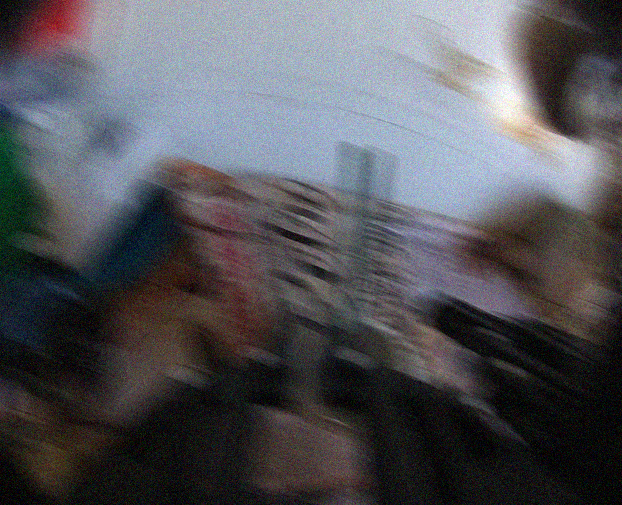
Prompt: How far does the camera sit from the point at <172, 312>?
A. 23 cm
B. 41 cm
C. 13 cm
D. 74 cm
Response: A. 23 cm

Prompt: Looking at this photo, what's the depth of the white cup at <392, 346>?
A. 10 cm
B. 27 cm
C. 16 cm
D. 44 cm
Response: C. 16 cm

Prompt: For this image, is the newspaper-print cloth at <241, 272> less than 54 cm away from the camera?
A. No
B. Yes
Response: B. Yes

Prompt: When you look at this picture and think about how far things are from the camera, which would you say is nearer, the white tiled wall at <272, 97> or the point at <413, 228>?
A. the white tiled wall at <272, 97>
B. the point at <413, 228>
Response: A. the white tiled wall at <272, 97>

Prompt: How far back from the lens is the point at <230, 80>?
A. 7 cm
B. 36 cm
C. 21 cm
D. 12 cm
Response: C. 21 cm

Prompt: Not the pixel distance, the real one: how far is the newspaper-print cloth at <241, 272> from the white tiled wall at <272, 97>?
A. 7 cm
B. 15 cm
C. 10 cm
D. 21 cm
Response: D. 21 cm

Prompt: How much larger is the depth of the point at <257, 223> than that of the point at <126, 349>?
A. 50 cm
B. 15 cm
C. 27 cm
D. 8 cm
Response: B. 15 cm

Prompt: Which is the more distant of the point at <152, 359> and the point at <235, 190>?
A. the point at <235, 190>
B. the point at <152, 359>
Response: A. the point at <235, 190>

